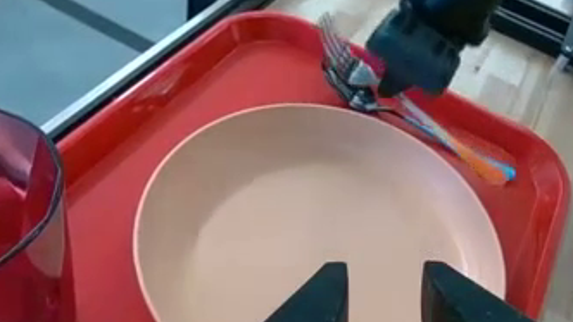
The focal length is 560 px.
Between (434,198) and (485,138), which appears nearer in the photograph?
(434,198)

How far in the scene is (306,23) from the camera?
57.0cm

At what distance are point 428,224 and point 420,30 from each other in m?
0.164

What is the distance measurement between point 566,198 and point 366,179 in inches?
6.88

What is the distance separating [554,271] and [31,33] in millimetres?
1871

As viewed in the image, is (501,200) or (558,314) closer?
(558,314)

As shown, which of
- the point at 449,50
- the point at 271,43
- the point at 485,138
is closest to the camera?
the point at 449,50

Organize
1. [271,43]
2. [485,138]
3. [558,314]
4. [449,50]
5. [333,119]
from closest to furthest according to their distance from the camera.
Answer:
1. [449,50]
2. [558,314]
3. [333,119]
4. [485,138]
5. [271,43]

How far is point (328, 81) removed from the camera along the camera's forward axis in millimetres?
522

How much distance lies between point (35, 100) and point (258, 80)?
1.366m

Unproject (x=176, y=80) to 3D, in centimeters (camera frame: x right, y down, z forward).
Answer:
(-9.4, -7.0, 50.2)

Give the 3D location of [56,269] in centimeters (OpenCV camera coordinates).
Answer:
(-9.5, 4.6, 24.0)

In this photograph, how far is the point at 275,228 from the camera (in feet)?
1.364

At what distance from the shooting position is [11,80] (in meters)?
1.749

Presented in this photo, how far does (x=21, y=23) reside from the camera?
76.26 inches

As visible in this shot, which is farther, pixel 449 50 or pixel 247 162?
pixel 247 162

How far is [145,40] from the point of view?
195.5 cm

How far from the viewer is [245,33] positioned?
1.851 ft

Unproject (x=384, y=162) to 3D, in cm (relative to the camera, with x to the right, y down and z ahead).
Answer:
(8.1, 0.2, 45.7)

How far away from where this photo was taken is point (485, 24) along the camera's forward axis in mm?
351

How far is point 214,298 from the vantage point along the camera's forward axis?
370 millimetres

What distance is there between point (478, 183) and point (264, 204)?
7.69 inches

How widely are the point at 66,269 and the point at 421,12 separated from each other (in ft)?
0.795
